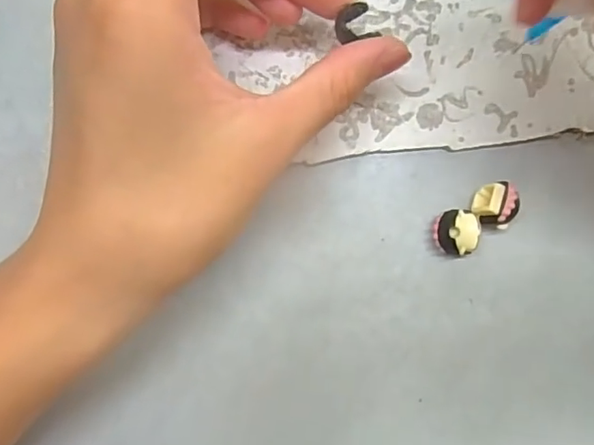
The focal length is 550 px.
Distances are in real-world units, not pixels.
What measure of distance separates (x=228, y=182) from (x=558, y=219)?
0.13m

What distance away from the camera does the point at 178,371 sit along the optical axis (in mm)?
202

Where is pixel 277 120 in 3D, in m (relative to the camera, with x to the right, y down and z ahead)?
(-0.005, -0.029, 0.153)

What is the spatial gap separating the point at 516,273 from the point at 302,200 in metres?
0.09

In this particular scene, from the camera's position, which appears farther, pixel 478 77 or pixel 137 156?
pixel 478 77

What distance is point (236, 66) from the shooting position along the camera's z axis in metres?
0.20

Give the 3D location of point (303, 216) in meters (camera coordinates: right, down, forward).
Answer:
(0.002, -0.002, 0.201)

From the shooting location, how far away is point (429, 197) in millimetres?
203

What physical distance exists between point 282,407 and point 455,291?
0.08m

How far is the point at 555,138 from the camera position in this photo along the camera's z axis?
20.0 cm

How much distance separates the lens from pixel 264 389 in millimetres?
203

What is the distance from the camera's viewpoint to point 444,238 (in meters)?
0.19

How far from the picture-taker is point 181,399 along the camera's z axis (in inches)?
7.95

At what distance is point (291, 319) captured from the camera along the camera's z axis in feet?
0.66

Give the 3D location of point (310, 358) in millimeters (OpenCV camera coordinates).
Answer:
(5, 50, 203)

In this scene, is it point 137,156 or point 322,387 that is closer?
point 137,156

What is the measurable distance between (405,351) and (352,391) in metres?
0.02

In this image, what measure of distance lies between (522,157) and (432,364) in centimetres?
8.4

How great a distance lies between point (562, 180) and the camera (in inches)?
7.96
